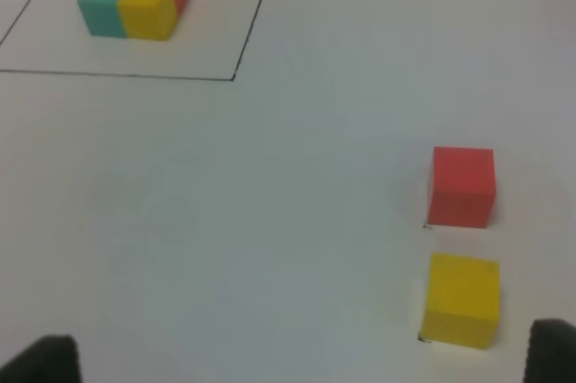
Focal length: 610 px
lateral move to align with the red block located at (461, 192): right 127 mm
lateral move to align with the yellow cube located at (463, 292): right 112 mm
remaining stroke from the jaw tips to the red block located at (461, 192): 272 mm
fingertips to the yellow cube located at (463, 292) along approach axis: 206 mm
